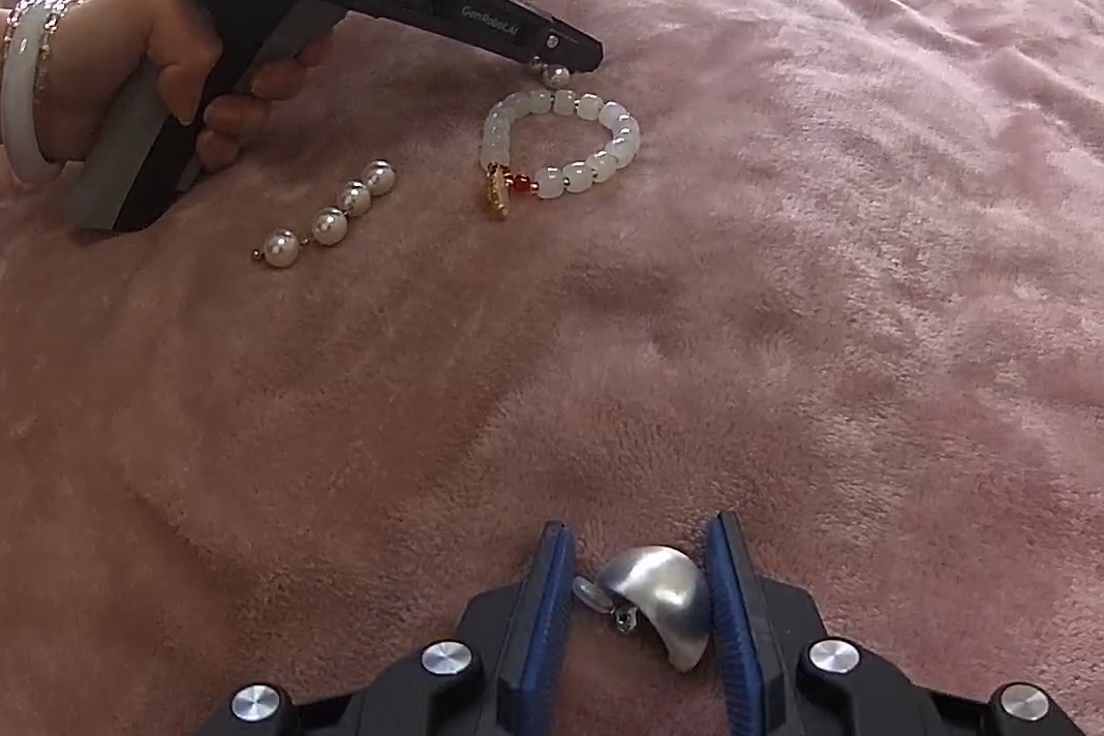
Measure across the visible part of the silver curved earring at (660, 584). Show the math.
True size ≈ 1.8 cm
Edge pixels: (629, 632), (682, 553)
Size in pixels = √((682 − 629)² + (632 − 553)²) = 95 px
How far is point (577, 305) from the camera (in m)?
0.167
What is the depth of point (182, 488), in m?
0.124
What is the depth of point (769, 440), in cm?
14.0
